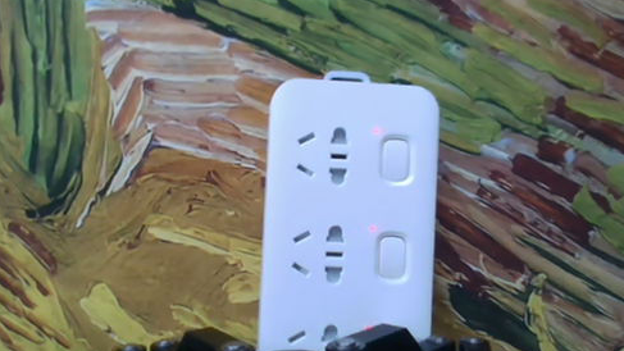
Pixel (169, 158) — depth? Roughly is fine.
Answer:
About 27 centimeters.
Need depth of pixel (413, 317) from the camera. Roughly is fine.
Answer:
About 25 centimeters.
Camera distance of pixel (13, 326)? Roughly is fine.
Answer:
About 26 centimeters.
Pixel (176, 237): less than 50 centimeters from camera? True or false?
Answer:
True.
